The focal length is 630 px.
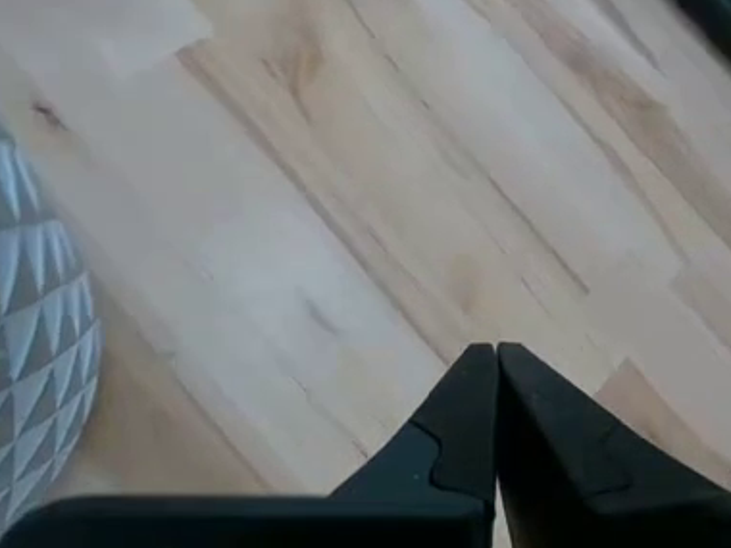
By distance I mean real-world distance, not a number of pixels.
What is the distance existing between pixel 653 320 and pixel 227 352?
0.179 m

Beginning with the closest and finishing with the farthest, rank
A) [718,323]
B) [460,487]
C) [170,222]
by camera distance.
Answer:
[460,487], [170,222], [718,323]

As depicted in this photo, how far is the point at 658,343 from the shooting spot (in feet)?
0.865

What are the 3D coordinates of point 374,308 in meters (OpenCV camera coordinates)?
(0.004, 0.013, 0.244)

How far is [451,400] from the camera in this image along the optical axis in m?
0.081

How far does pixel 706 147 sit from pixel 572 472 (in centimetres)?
30.1

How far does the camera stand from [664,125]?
11.99 inches

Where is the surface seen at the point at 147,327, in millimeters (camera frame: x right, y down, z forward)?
(-74, 18, 226)

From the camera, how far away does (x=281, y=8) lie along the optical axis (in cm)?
28.1

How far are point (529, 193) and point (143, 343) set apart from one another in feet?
0.551

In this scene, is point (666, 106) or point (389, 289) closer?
point (389, 289)

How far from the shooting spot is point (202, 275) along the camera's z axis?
23.6 cm

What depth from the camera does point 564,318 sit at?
10.18 inches

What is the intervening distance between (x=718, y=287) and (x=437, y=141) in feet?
0.488

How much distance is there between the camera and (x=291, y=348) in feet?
0.763

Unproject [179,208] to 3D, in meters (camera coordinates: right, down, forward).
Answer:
(-0.068, -0.024, 0.242)

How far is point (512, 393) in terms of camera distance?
0.084 metres

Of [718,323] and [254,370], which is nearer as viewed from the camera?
[254,370]

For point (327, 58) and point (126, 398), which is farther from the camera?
point (327, 58)

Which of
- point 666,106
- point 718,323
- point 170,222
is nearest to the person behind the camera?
point 170,222

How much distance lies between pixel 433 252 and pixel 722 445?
0.487ft

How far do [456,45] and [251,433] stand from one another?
19.7 cm

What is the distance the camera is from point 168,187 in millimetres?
244
